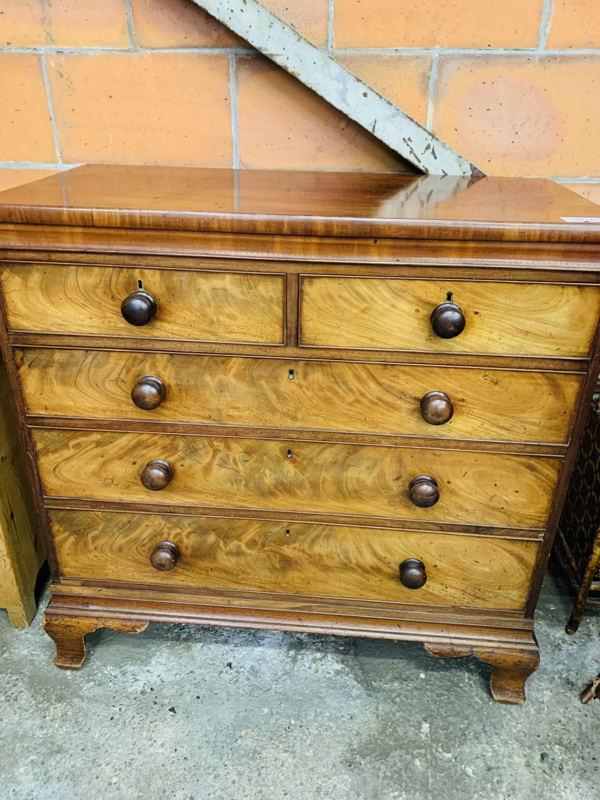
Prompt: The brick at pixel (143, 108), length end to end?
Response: Approximately 0.39 metres.

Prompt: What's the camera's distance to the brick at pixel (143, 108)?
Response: Approximately 1.66 metres.

